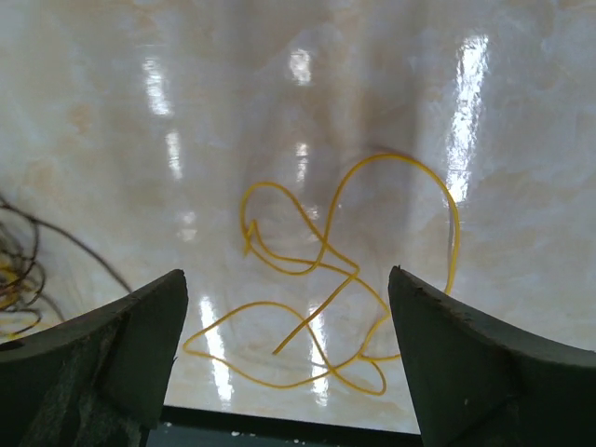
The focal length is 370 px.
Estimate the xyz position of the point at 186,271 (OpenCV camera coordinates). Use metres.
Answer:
(-0.064, 0.026, 0.211)

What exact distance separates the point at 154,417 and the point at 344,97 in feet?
0.453

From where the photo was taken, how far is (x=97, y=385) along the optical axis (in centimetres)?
7.9

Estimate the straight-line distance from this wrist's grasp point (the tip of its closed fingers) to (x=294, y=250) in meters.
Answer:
0.044

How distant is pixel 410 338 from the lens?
0.404 feet

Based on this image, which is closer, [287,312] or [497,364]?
[497,364]

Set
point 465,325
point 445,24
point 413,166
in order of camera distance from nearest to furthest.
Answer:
point 465,325 < point 445,24 < point 413,166

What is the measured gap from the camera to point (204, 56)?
15.7 centimetres

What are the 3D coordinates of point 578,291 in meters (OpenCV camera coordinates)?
(0.137, 0.032, 0.176)

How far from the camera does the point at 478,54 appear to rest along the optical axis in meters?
0.140

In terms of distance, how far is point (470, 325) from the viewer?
89 millimetres

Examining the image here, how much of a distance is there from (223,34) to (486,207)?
138 mm

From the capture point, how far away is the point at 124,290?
22.6cm

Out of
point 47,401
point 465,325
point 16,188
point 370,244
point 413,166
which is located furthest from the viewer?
point 16,188

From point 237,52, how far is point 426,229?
0.117 metres

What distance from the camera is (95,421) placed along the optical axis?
78mm

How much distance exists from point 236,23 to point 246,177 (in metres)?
0.066

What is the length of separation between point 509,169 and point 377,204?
5.8 centimetres

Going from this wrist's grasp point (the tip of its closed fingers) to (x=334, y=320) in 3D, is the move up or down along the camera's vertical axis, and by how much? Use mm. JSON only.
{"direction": "down", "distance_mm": 34}

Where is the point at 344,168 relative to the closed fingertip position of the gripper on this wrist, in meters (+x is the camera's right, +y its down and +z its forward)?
(0.025, -0.047, 0.020)

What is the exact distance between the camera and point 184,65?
0.525 ft

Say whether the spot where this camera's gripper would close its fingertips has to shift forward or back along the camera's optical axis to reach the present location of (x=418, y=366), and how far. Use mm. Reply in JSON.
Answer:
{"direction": "back", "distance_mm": 34}

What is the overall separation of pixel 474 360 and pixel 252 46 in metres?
0.140

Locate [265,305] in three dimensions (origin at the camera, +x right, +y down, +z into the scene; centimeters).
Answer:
(-1.9, 4.6, 21.2)

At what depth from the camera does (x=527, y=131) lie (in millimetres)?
149

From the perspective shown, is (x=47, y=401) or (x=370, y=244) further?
(x=370, y=244)
